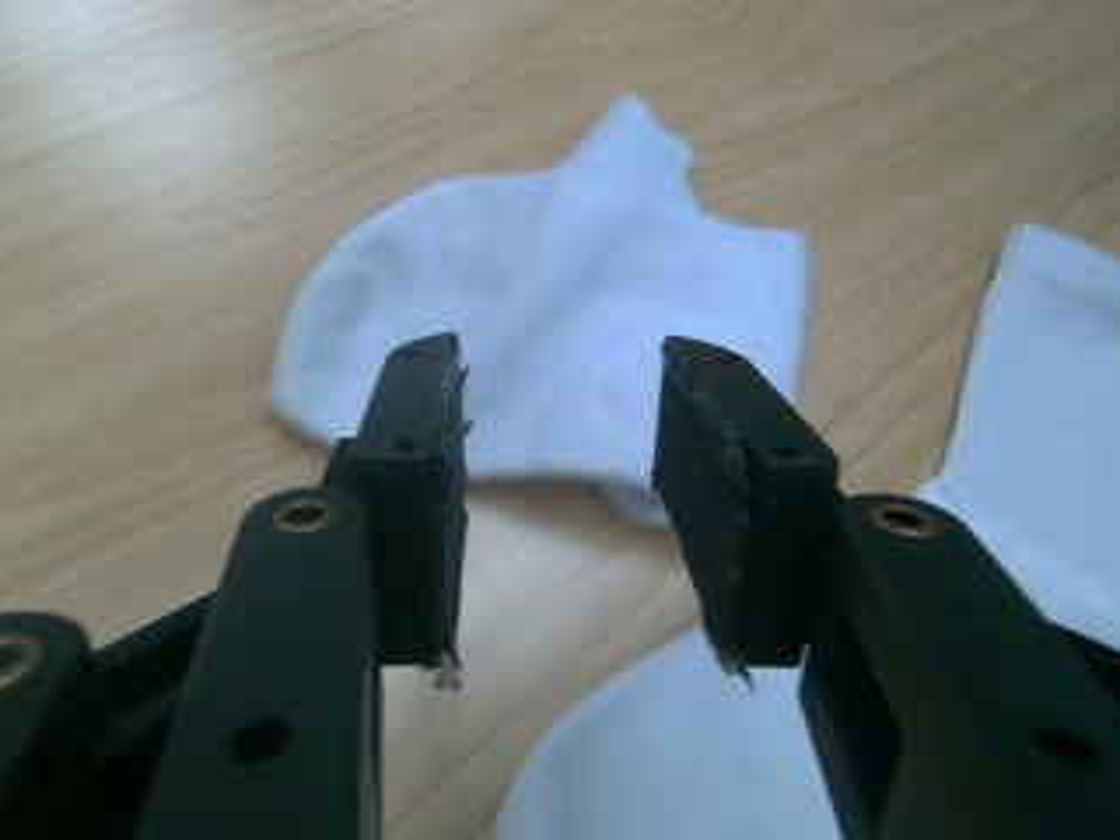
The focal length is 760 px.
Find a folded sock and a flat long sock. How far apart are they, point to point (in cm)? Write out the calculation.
Folded sock: at (558, 316), depth ≈ 18.4 cm
Flat long sock: at (1118, 460), depth ≈ 19.0 cm
Difference across the image ≈ 14.7 cm
Depth difference = 19.0 − 18.4 = 0.6 cm
Straight-line distance = √(difference across the image² + depth difference²) = √(14.7² + 0.6²) = 14.7 cm
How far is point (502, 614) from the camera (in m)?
0.164
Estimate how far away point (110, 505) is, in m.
0.168
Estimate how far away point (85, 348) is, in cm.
18.8
